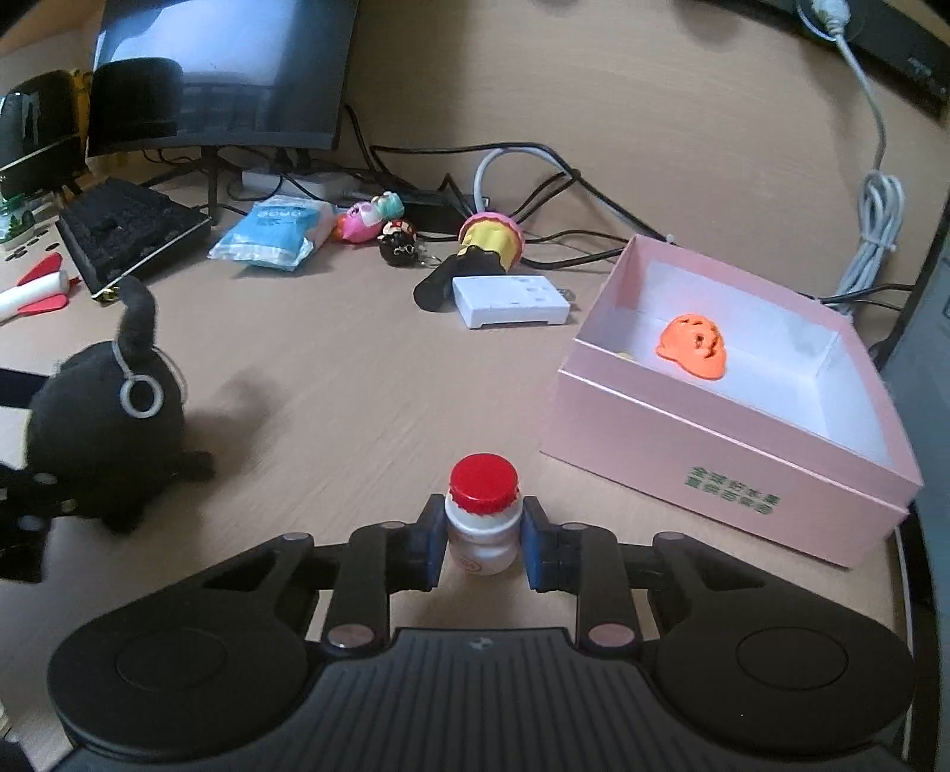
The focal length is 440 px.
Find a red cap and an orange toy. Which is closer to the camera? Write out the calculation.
Red cap: pixel (483, 484), depth ~ 12.9 cm
Orange toy: pixel (692, 336), depth ~ 28.9 cm
Comparison: 12.9 < 28.9
Answer: red cap
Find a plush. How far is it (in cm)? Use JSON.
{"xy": [102, 427], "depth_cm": 12.5}
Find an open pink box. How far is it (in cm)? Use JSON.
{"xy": [730, 456], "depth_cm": 17.4}
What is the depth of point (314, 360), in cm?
25.8
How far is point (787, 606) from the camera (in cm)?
5.4
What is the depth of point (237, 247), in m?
0.31
